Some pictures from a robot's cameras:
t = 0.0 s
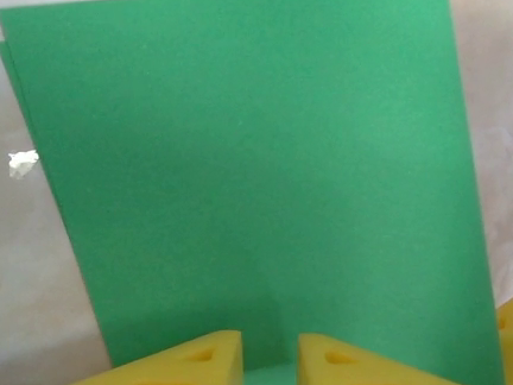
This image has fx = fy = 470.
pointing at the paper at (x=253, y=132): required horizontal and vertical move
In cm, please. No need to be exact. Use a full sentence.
To aim the arm at the paper at (x=253, y=132), jog it 0 cm left and 4 cm up.
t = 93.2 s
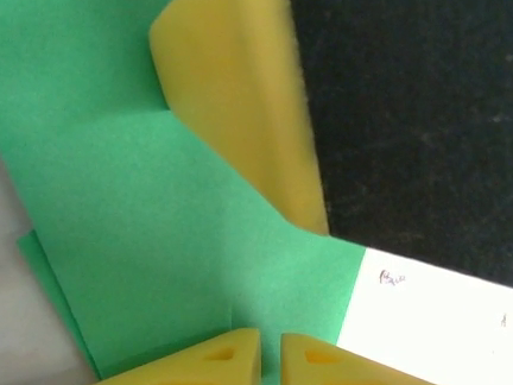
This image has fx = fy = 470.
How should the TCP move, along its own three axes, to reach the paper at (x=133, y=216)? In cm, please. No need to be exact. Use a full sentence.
For the jaws to reach the paper at (x=133, y=216), they need to travel 2 cm left, 3 cm up and 0 cm back.
